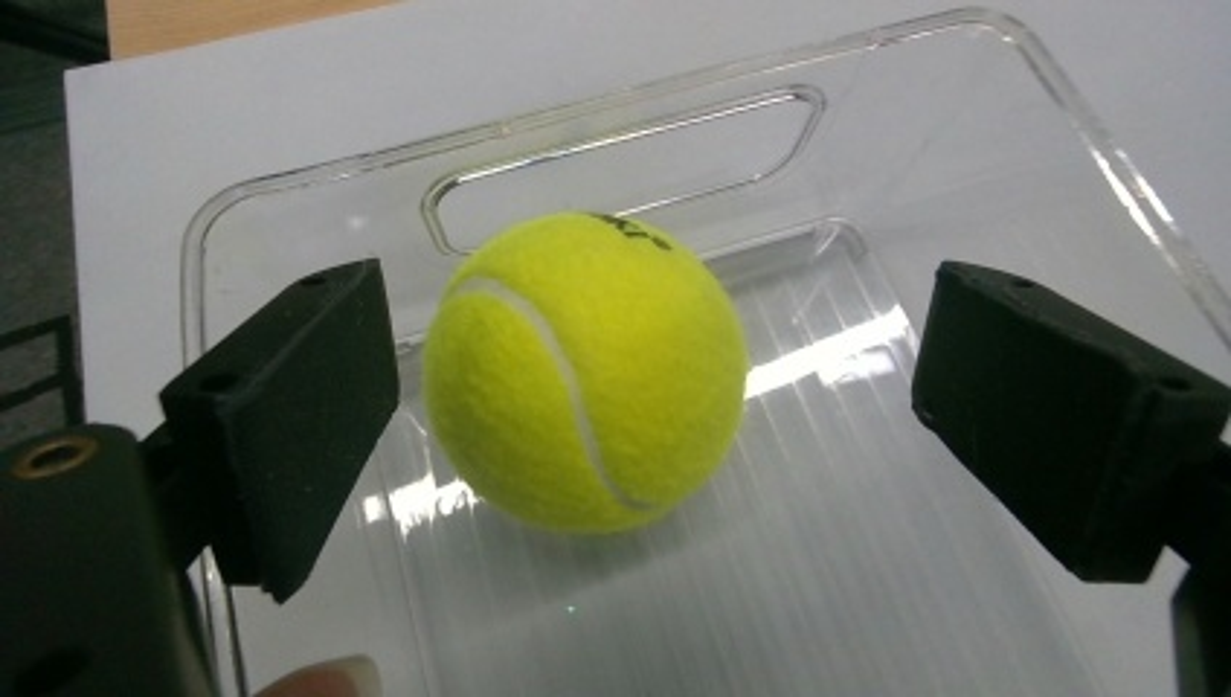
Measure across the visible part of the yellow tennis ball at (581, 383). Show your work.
Actual size ≈ 6.1 cm
Edges: (561, 531), (605, 217)
Size in pixels = √((605 - 561)² + (531 - 217)²) = 317 px
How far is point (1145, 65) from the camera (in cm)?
21.6
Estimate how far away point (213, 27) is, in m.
0.249
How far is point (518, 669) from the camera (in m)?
0.141
